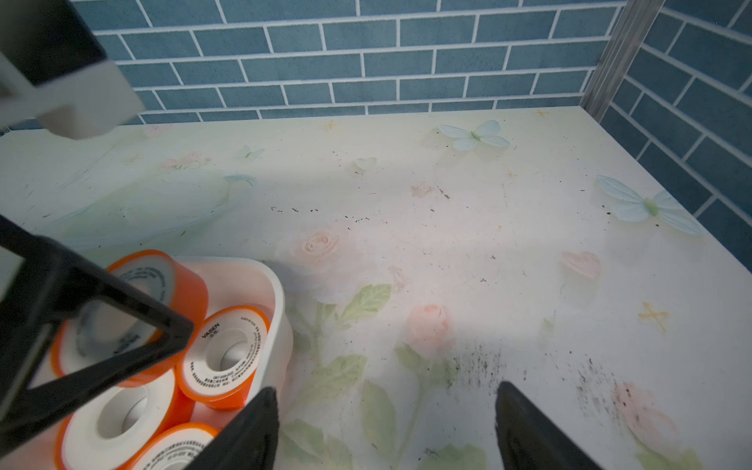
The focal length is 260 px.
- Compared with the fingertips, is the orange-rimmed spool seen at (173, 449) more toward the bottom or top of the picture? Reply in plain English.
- The orange-rimmed spool seen at (173, 449) is nearer the bottom of the picture than the fingertips.
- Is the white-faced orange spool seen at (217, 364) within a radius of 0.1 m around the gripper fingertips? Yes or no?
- no
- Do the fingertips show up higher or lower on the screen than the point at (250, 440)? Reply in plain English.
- In the shot, the fingertips appear higher than the point at (250, 440).
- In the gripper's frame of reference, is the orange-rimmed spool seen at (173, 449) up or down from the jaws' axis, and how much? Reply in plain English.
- The up/down move of the end effector in its own frame that lines it up with the orange-rimmed spool seen at (173, 449) is 9.3 cm down.
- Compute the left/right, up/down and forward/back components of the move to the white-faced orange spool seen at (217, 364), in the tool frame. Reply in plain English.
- The fingertips will meet the white-faced orange spool seen at (217, 364) after a gripper-frame move of 13.0 cm left, 8.7 cm down and 8.5 cm forward.
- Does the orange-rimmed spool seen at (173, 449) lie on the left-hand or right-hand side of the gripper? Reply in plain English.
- To line up with the orange-rimmed spool seen at (173, 449), the gripper must shift left.
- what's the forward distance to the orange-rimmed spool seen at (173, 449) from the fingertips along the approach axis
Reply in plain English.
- The approach-axis offset between the TCP and the orange-rimmed spool seen at (173, 449) is 3.0 cm.
